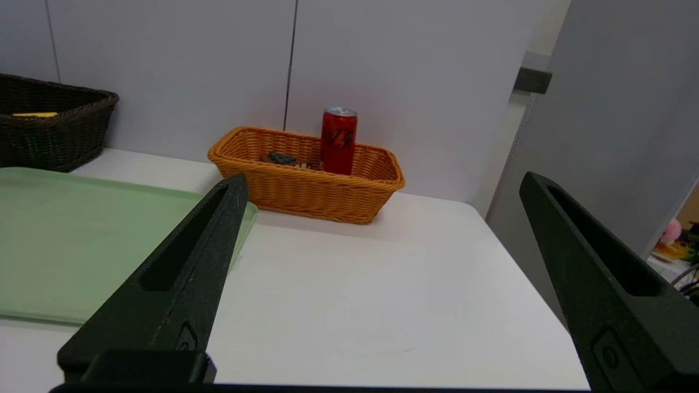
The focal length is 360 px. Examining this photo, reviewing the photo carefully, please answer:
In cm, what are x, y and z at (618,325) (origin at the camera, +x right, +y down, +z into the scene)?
(5.3, 2.5, 7.0)

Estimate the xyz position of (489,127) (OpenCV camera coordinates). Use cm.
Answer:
(25.9, -13.4, 67.1)

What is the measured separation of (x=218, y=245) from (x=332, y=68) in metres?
0.582

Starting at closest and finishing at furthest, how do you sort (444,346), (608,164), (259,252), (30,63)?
(444,346), (259,252), (30,63), (608,164)

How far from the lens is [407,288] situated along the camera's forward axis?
436 millimetres

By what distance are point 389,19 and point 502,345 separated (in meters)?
0.511

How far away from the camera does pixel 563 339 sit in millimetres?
398

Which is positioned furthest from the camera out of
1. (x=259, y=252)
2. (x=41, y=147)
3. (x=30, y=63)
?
(x=30, y=63)

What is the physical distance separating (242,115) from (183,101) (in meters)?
0.108

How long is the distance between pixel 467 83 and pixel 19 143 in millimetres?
701

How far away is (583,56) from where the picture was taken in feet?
2.997

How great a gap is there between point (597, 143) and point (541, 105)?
0.223 meters

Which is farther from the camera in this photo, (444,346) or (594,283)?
(444,346)

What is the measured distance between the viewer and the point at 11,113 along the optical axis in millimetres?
626

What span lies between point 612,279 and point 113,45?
0.764 meters

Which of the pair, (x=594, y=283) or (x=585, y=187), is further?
(x=585, y=187)

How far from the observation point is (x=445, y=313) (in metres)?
0.406

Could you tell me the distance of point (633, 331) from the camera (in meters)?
0.066

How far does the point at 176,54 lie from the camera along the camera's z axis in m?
0.613

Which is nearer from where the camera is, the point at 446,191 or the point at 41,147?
the point at 41,147

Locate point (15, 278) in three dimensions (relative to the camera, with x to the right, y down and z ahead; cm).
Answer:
(-32.4, 7.7, 33.8)

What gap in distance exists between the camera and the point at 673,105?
0.726m

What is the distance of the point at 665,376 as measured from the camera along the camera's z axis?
6.1cm
